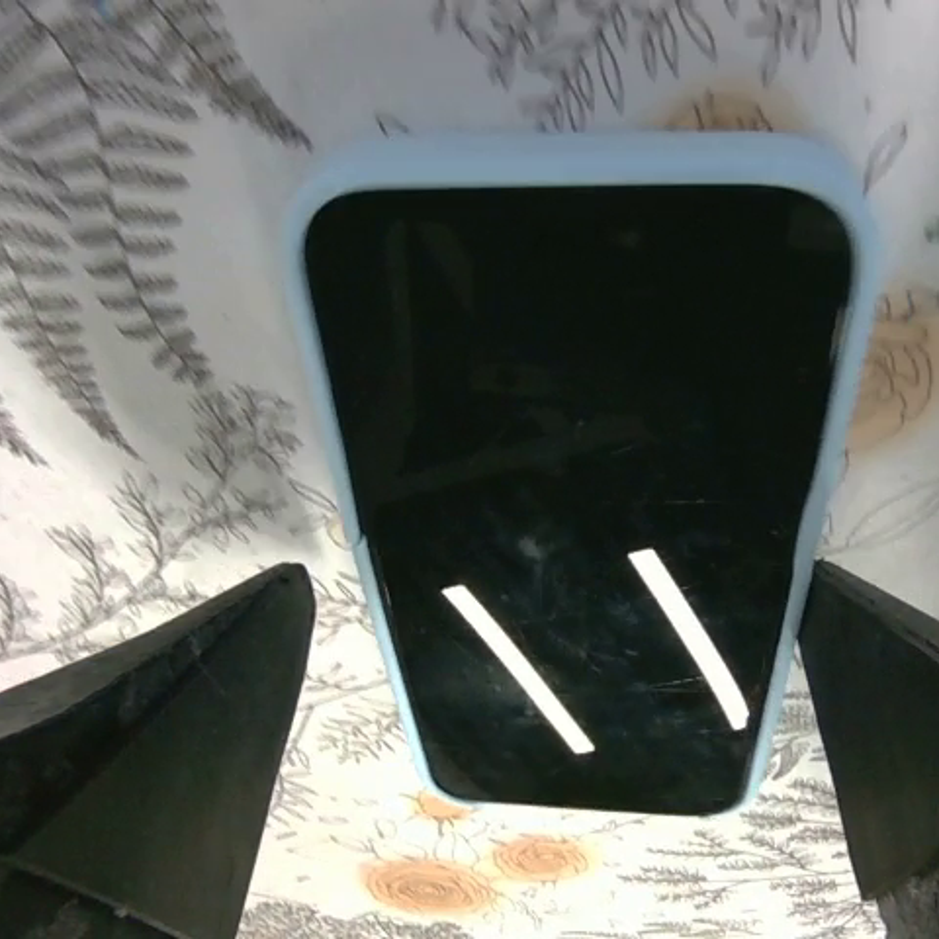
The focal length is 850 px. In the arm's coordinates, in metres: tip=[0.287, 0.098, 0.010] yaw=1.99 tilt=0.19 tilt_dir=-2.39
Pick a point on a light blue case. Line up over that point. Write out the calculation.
Light blue case: pixel (580, 470)
Going straight down, the gripper lands at: (551, 583)
Offset right in the picture ≈ 0.005 m
Offset up in the picture ≈ 0.028 m
Picture right, in the arm's axes = (cos(yaw), sin(yaw)) = (cos(1.99), sin(1.99)) = (-0.407, 0.913)
Picture up, in the arm's axes = (-sin(yaw), cos(yaw)) = (-0.913, -0.407)
Move = offset right · picture right + offset up · picture up = 0.005 · (-0.407, 0.913) + 0.028 · (-0.913, -0.407) = (-0.028, -0.007) m
Goal = tip + move = (0.287, 0.098) + (-0.028, -0.007) = (0.259, 0.091) m
Distance to move = √((-0.028)² + (-0.007)²) = 0.029 m
Already lined up (within 0.02 m)? 0.029 ≥ 0.02, so no
